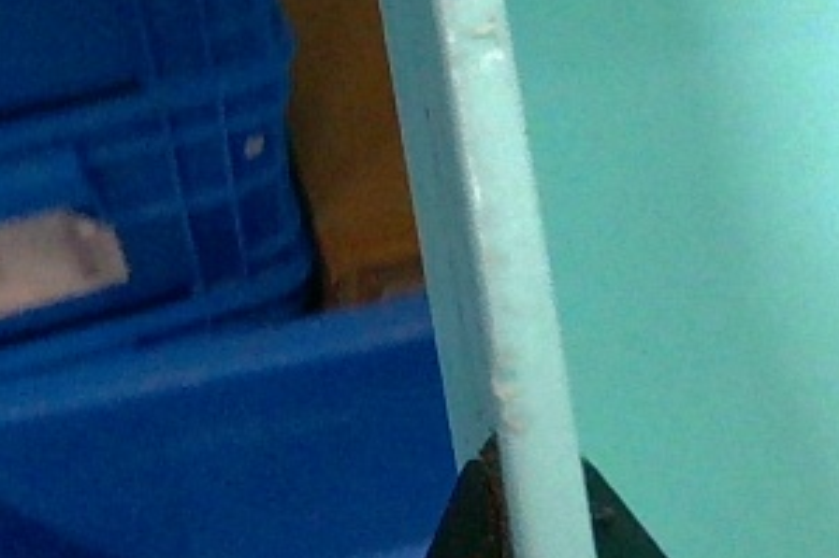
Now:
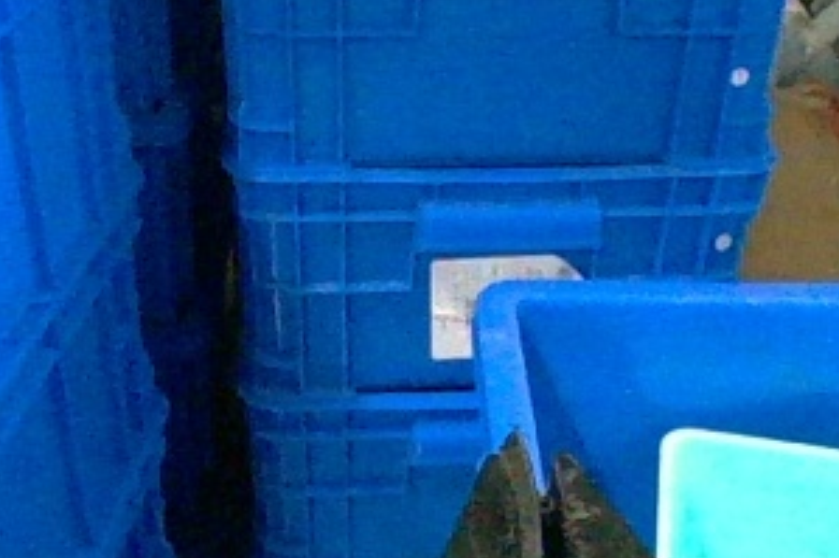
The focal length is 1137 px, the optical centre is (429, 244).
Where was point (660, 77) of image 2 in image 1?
out of view
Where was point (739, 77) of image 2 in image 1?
out of view
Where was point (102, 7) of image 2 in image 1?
out of view
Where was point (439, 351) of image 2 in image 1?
out of view
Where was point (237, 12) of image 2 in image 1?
out of view
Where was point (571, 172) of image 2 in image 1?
[28, 127]
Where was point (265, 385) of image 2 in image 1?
out of view
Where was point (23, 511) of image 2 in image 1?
out of view
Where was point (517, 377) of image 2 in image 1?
out of view
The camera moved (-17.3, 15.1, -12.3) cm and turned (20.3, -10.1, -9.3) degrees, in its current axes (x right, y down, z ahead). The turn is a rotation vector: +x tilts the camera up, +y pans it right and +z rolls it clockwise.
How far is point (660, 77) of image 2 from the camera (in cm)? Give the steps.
Same point in image 1: out of view, so can't triangulate
Estimated depth ≈ 63.3 cm
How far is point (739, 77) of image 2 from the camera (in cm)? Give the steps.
Same point in image 1: out of view, so can't triangulate
Estimated depth ≈ 64.0 cm
